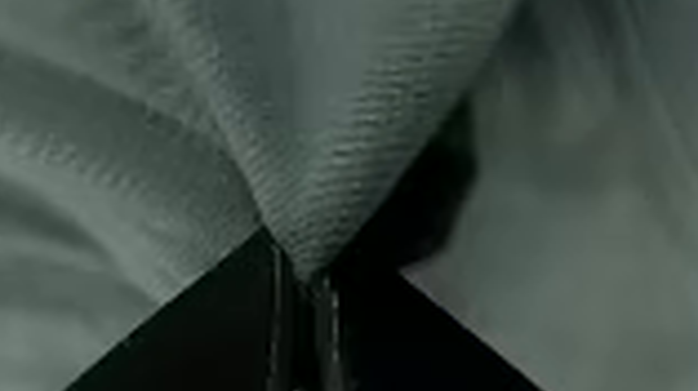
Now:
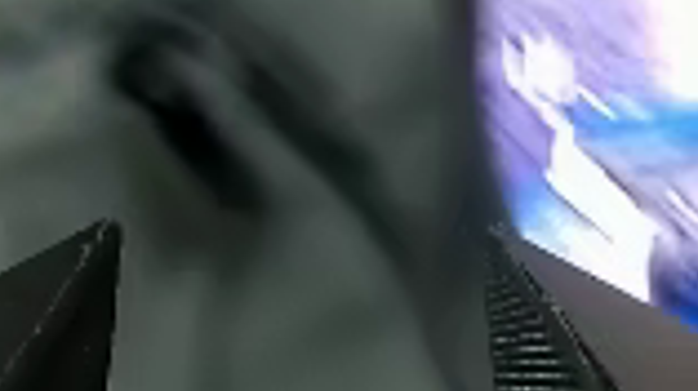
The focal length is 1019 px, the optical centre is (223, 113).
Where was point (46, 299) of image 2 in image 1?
on the gripper
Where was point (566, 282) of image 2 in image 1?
on the gripper
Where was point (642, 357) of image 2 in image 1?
on the gripper
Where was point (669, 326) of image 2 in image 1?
on the gripper
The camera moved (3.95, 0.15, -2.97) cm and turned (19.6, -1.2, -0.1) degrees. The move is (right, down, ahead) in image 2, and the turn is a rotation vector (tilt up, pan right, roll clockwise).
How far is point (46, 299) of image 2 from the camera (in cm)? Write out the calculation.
Match in image 1: it moves with the camera, so can't triangulate
Depth ≈ 14.0 cm
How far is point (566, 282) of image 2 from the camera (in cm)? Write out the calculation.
Match in image 1: it moves with the camera, so can't triangulate
Depth ≈ 14.8 cm
